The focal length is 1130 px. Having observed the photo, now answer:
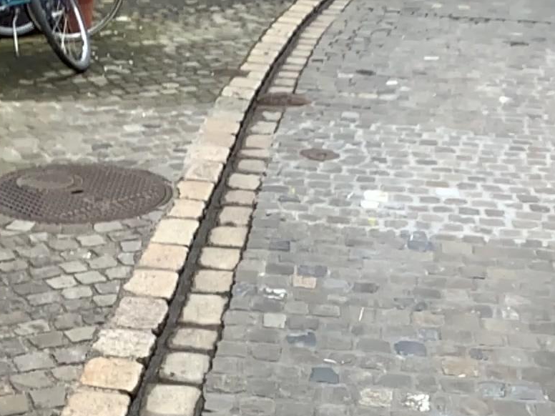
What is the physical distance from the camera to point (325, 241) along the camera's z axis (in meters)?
4.12

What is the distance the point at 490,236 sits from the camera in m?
4.29

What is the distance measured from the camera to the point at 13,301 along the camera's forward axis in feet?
11.2

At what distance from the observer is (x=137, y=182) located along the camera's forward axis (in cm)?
452

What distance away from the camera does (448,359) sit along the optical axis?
10.8ft

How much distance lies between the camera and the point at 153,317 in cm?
337
